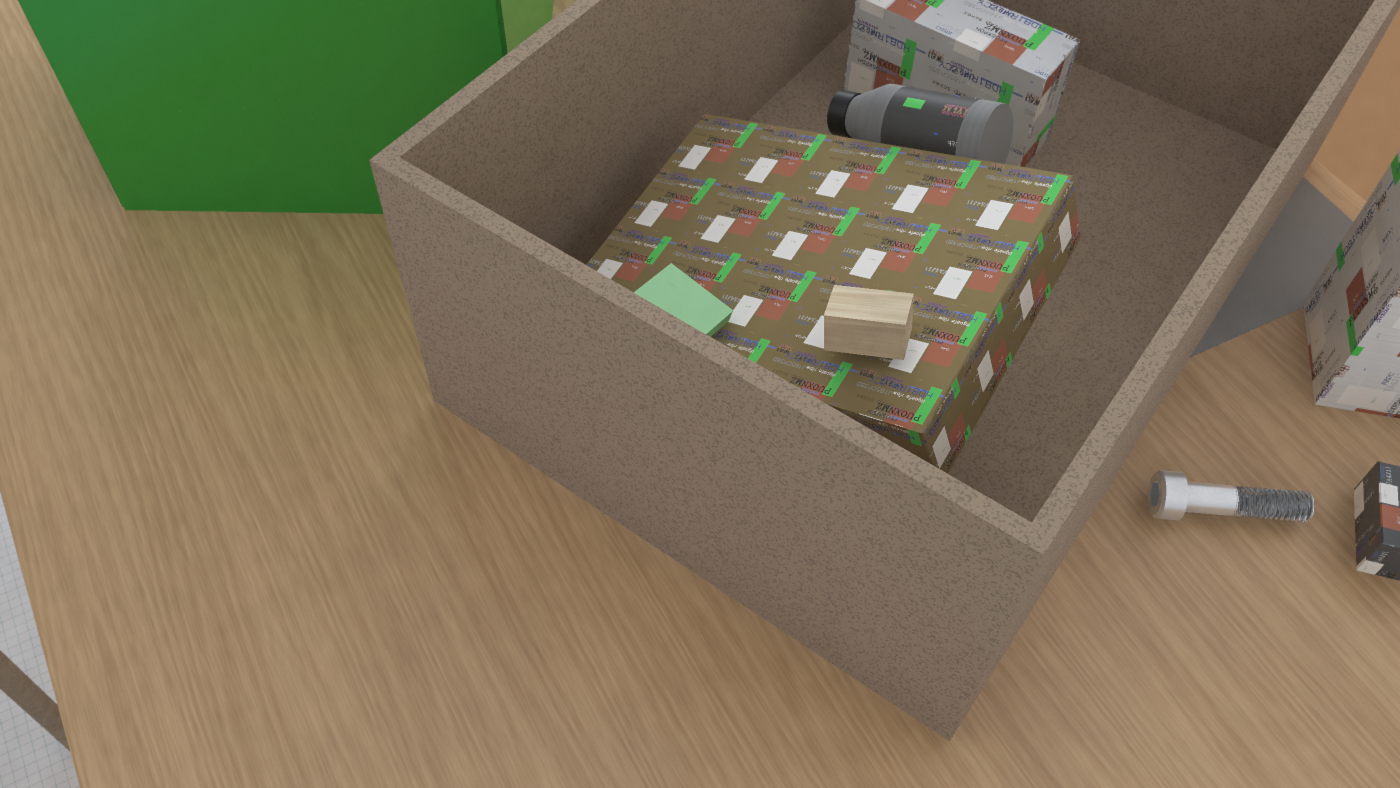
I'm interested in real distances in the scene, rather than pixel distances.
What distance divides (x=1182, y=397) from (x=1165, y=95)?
1.017 ft

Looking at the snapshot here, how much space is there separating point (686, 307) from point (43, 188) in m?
0.561

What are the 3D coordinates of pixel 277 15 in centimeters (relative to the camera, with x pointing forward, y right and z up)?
(79.2, -27.2, 24.4)

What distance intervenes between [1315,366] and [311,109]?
72.2 cm

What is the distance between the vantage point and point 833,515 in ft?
1.999

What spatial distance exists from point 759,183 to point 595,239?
5.82 inches

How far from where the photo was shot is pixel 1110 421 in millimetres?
565

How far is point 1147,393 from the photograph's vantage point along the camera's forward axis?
1.918 feet

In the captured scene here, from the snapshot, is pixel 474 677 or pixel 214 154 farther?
pixel 214 154

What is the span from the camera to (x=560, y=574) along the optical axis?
75.9 cm

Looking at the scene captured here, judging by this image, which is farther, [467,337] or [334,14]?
[334,14]

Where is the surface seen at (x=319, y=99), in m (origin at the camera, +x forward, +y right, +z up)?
(0.847, -0.263, 0.203)

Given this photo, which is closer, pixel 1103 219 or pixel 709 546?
pixel 709 546

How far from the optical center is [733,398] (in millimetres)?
593

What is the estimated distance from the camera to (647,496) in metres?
0.728

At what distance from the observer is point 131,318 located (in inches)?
34.35

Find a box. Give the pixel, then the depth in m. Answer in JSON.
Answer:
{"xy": [965, 59], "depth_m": 0.922}

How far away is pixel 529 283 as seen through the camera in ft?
2.101
